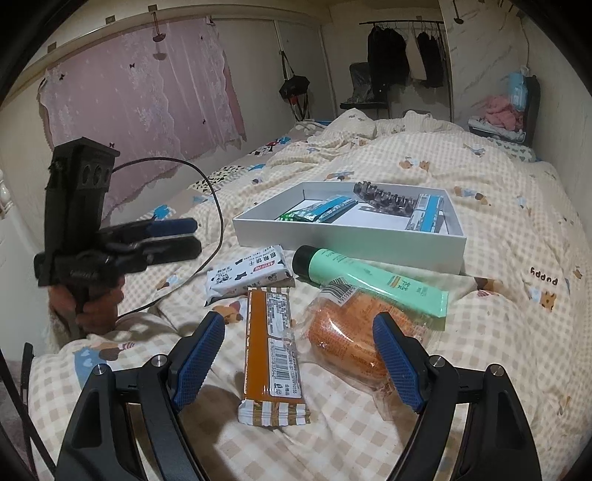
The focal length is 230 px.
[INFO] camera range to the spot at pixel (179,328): 17 cm
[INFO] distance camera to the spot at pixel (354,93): 206 cm
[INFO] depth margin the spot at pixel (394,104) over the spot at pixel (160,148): 83 cm
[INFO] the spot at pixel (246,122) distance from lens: 167 cm
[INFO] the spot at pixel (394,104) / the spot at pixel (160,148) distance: 240 cm
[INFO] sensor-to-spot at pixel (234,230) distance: 48 cm
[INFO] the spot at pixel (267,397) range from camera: 10 cm
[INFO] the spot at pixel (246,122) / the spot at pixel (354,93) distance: 133 cm
